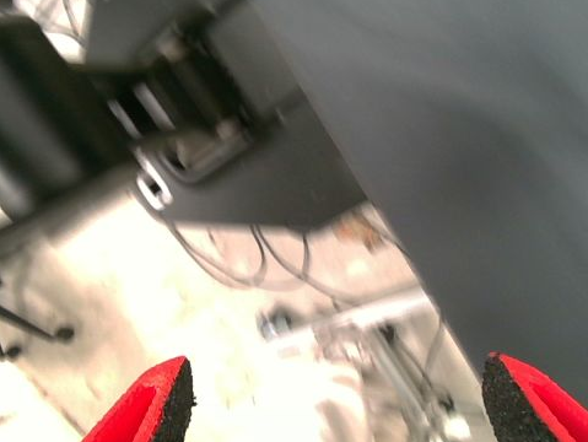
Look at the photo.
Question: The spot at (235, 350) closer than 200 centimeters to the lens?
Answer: Yes

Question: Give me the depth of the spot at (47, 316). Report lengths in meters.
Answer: Roughly 1.921 meters.

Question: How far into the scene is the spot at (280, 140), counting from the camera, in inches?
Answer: I'd say 32.3 inches.

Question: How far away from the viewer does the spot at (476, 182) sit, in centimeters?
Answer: It's 14.6 centimeters away.

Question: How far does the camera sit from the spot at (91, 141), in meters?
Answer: Approximately 0.421 meters.

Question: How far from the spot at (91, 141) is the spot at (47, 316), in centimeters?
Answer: That's roughly 178.0 centimeters.

